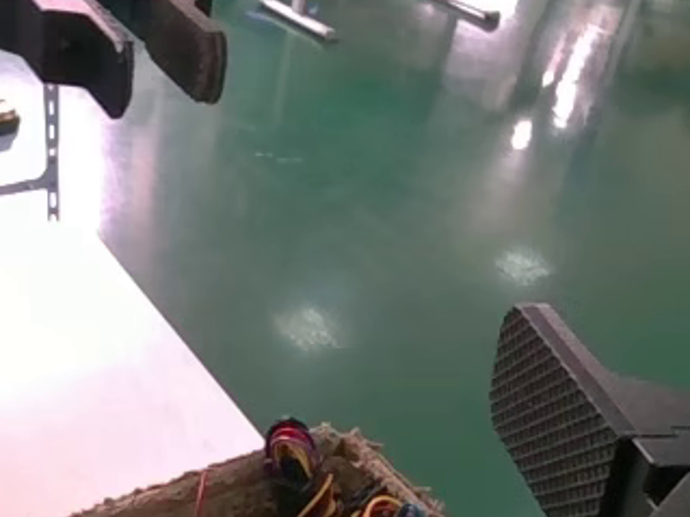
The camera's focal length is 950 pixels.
Q1. Tell me how far into the scene pixel x=139, y=221 sits, measured from the camera.
A1. 8 feet

Q2. Tell me how far into the scene pixel x=418, y=422 sits, measured from the camera.
A2. 6 feet

Q3. Tell me how far into the scene pixel x=463, y=392 sits, measured from the camera.
A3. 7 feet

Q4. Tell me how far into the scene pixel x=546, y=219 sits, measured from the camera.
A4. 9 feet

Q5. Tell me how far into the scene pixel x=297, y=35 sits, measured from the camera.
A5. 12 feet

Q6. Tell me how far into the scene pixel x=370, y=360 sits, measured from the camera.
A6. 7 feet

